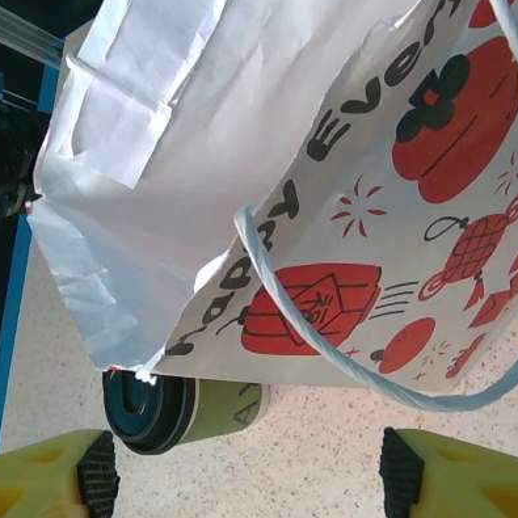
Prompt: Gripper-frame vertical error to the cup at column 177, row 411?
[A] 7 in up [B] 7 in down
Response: B

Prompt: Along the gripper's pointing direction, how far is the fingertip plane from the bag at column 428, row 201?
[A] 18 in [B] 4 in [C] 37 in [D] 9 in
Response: B

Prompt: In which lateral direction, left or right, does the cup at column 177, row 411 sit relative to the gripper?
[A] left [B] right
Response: A

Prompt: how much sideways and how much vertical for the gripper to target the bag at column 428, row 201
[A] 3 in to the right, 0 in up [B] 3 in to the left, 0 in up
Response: A

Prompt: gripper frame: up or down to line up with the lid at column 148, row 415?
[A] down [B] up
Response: A

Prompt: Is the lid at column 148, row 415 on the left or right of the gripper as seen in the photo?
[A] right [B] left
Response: B

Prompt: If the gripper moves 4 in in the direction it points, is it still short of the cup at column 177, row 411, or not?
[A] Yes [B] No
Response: A

